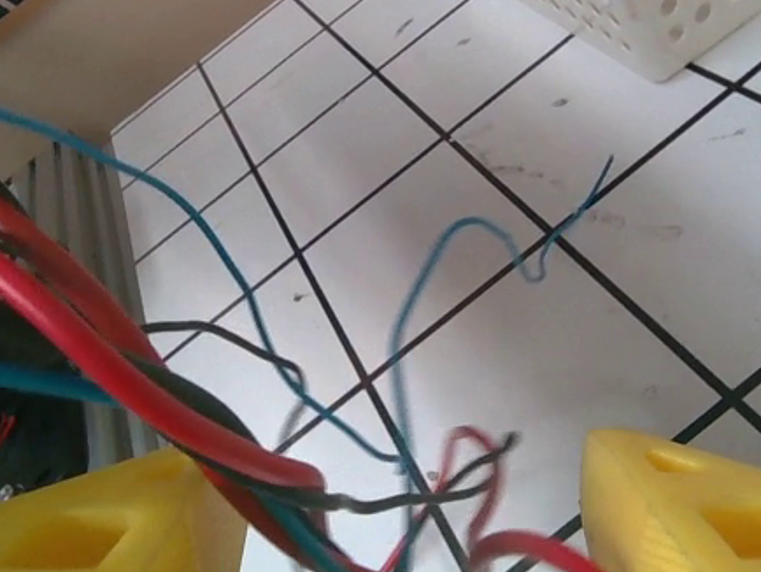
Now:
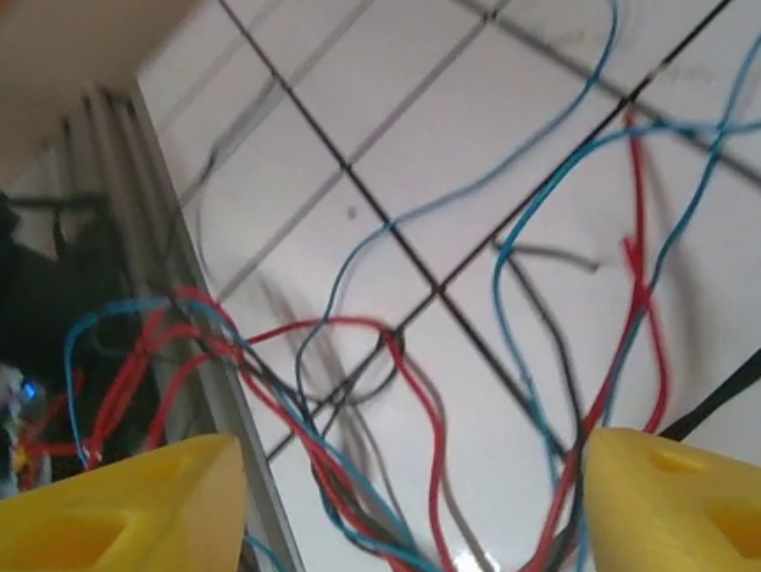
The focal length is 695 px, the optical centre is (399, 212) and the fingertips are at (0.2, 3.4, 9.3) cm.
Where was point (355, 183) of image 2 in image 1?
[303, 268]
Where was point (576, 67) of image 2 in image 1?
[512, 196]
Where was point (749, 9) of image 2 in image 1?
[662, 170]
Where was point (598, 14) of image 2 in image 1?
[537, 152]
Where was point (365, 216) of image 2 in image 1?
[309, 300]
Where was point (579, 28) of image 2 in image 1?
[519, 161]
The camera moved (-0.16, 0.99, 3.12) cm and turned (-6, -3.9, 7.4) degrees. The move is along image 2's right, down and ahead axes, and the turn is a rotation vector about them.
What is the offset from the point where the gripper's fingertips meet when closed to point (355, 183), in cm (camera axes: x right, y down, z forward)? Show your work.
Same point in image 1: (303, 268)
Lens distortion: small
Without the rotation = (303, 268) rotated by (6, 3.9, -7.4) degrees = (354, 204)
Parallax in y = 204 - 183 = 21 px
Pixels from centre = 204 - 212 = -8 px
Depth = (focal length * move down - pixels from centre * move ahead) / parallax = (695 * 0.99 - (-8) * 3.12) / 21 = (688.05 - (-24.96)) / 21 = 713.01 / 21 = 34.0 cm
Right of the camera = (x - centre x) * depth / focal length = (355 - 399) * 34.0 / 695 = -2.2 cm
Down from the camera = (y - centre y) * depth / focal length = (183 - 212) * 34.0 / 695 = -1.4 cm
From the fingertips = (right, down, depth) - fingertips = (-2.2, -1.4, 34.0) - (0.2, 3.4, 9.3) = (-2.4, -4.8, 24.7) cm
Would the fingertips close on that exact spot? no
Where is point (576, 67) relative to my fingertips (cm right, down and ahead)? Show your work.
Same point in image 1: (512, 196)
Lens distortion: small
Without the rotation = (512, 196) rotated by (6, 3.9, -7.4) degrees = (555, 104)
Parallax in y = 104 - 67 = 37 px
Pixels from centre = 104 - 212 = -108 px
Depth = (focal length * move down - pixels from centre * move ahead) / parallax = (695 * 0.99 - (-108) * 3.12) / 37 = (688.05 - (-336.96)) / 37 = 1025.01 / 37 = 27.7 cm
Right of the camera = (x - centre x) * depth / focal length = (576 - 399) * 27.7 / 695 = 7.1 cm
Down from the camera = (y - centre y) * depth / focal length = (67 - 212) * 27.7 / 695 = -5.8 cm
From the fingertips = (right, down, depth) - fingertips = (7.1, -5.8, 27.7) - (0.2, 3.4, 9.3) = (6.9, -9.2, 18.4) cm
Would the fingertips close on that exact spot? no
